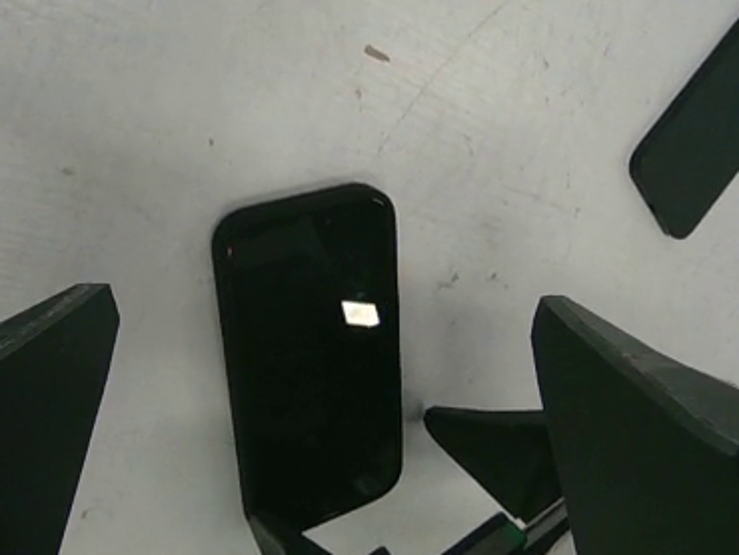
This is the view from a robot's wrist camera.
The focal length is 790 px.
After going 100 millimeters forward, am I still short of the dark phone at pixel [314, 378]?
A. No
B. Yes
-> A
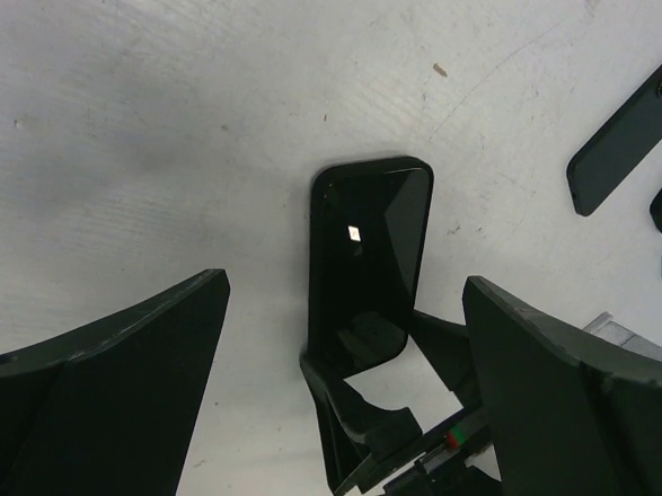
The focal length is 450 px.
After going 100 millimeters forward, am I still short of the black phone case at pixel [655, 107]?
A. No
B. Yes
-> B
